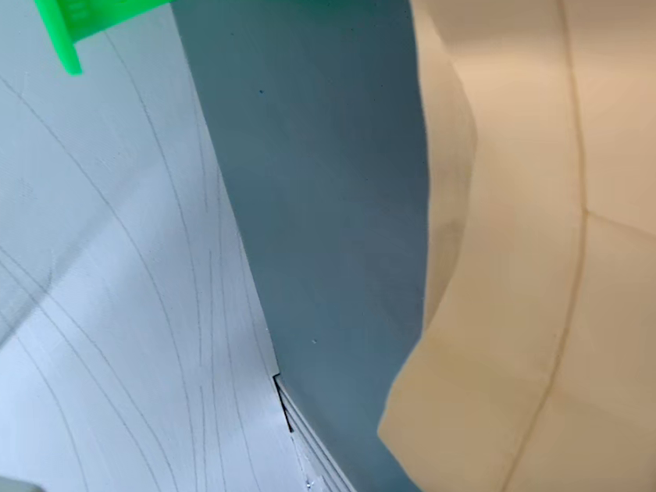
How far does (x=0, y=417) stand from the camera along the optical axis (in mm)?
552

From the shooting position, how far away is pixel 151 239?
22.12 inches

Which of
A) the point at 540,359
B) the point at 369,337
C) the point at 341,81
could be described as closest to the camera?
the point at 540,359

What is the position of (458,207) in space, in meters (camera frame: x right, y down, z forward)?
(0.040, -0.011, 0.154)

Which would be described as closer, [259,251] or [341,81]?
[341,81]

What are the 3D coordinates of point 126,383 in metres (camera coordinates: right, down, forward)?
(-0.211, 0.137, 0.593)

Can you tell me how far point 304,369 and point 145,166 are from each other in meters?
0.247

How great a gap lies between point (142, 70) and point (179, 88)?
35 millimetres

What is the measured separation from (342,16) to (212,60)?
234 mm

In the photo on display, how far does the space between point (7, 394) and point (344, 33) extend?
1.687ft

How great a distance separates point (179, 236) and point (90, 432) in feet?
0.715

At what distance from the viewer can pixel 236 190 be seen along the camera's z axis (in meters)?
0.496

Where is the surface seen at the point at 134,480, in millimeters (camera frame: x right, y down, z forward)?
(-213, 248, 627)

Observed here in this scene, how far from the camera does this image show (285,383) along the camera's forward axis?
0.609 m

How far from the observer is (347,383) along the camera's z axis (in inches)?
14.35

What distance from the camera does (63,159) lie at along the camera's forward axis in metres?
0.518

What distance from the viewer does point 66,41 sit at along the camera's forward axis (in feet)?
0.987

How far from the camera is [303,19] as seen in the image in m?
0.234

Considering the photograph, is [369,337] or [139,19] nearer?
[369,337]

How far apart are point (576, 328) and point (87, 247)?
0.512m

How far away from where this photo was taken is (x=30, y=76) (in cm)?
49.3

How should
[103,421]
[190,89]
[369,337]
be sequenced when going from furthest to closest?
1. [103,421]
2. [190,89]
3. [369,337]
